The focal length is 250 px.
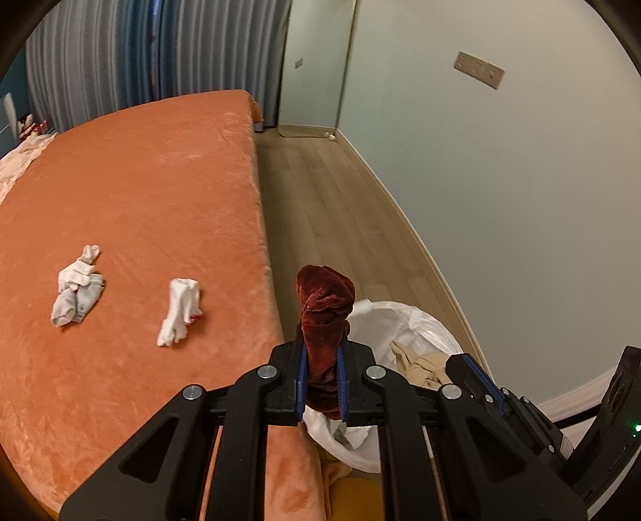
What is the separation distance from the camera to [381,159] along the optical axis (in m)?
1.386

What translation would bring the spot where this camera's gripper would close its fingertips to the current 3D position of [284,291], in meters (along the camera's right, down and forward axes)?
(-0.145, 0.084, 0.812)

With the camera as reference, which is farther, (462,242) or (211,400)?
(462,242)

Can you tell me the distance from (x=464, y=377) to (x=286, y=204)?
4.023 ft

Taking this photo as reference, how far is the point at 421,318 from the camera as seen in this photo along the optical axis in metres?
0.361

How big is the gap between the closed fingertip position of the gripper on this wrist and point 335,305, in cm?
2.9

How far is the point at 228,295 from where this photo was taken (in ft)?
1.189

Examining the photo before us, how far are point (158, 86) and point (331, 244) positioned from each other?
1722 mm

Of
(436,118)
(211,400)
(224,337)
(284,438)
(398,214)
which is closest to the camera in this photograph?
(211,400)

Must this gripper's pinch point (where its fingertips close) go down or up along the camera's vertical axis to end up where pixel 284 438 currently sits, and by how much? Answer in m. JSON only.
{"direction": "down", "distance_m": 0.190}

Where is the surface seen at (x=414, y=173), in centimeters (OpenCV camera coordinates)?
(46.8, -44.3, 113.6)

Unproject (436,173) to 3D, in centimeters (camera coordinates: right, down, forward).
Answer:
(52.0, -39.7, 98.5)

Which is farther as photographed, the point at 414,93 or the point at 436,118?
the point at 414,93

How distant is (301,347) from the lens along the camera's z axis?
0.098 meters

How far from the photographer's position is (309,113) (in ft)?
5.844

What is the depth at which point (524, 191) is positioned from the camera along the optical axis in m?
0.590

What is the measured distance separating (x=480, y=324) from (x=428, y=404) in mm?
1013

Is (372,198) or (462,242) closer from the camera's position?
(462,242)

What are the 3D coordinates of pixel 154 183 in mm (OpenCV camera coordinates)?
(-424, -195, 500)

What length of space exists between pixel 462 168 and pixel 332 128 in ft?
4.637

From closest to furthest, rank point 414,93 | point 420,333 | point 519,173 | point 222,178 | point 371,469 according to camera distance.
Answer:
point 371,469 < point 420,333 < point 222,178 < point 519,173 < point 414,93

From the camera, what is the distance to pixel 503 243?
71.1 cm

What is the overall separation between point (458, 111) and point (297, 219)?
0.914 meters

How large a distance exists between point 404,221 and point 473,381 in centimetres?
121.5

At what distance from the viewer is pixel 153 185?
1.626ft

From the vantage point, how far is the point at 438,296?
1056 millimetres

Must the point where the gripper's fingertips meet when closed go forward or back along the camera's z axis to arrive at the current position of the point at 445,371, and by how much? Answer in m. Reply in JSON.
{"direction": "forward", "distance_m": 0.020}
